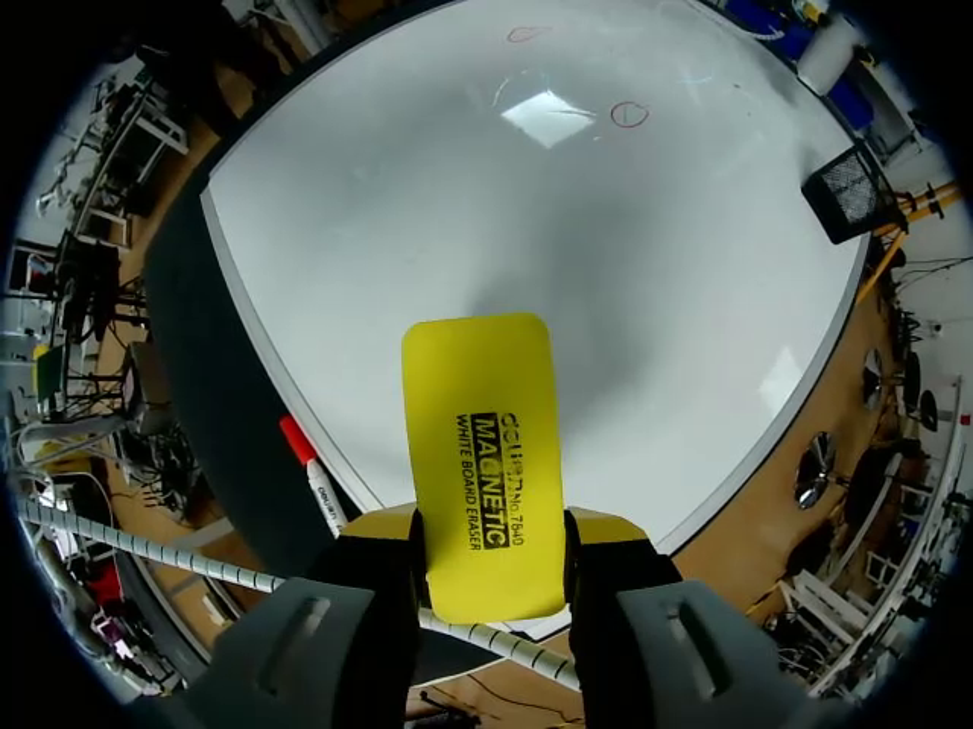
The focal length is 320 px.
Can I get the width of the yellow eraser @ (x=484, y=456), in centimeters? Return JSON.
Answer:
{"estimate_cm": 4.6}
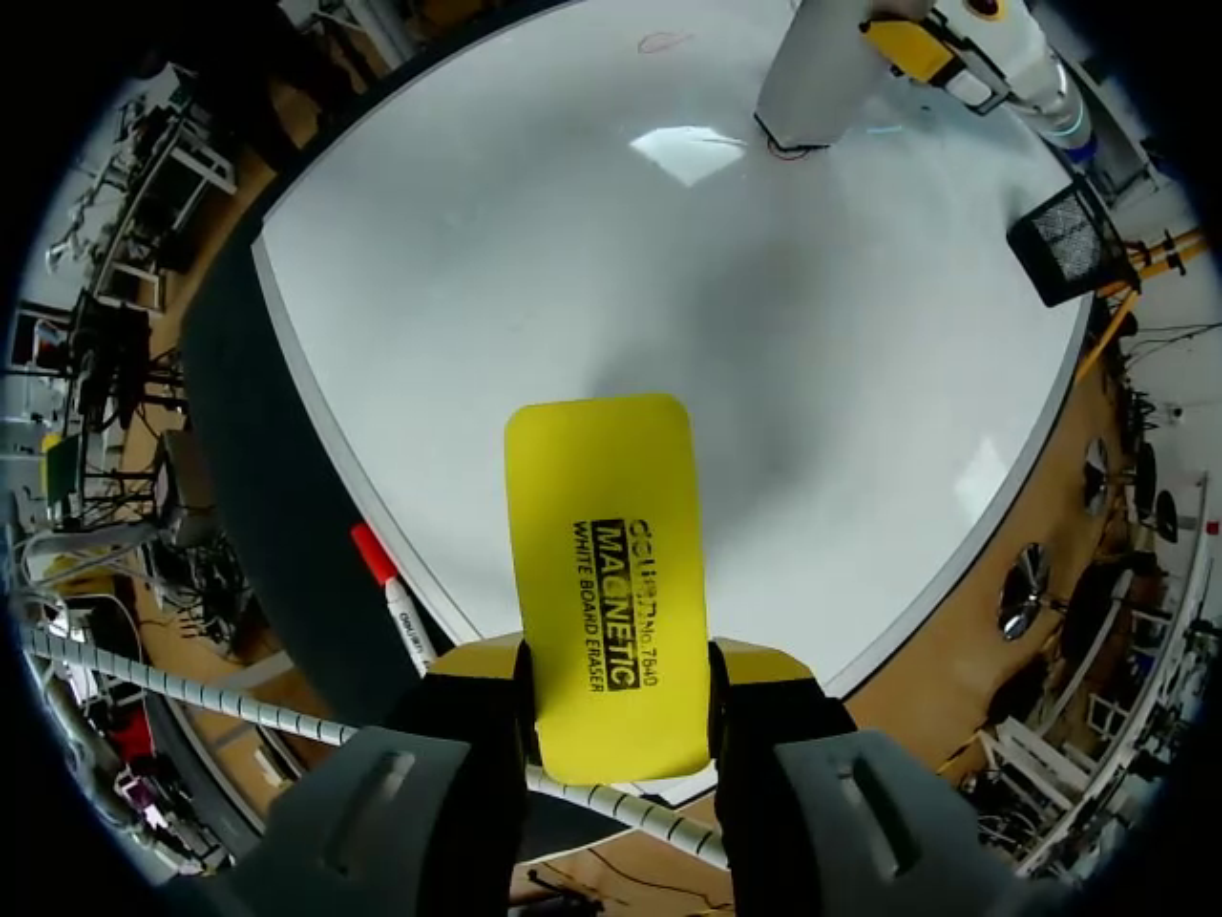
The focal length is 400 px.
Can I get the width of the eraser @ (x=610, y=572), in centimeters? Return JSON.
Answer:
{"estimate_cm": 4.7}
